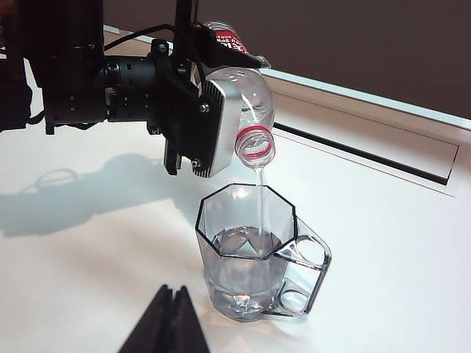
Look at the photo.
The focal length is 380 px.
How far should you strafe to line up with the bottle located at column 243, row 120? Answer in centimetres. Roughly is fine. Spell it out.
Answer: Three centimetres to the right.
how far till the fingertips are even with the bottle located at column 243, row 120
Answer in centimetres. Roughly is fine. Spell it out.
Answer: Nineteen centimetres.
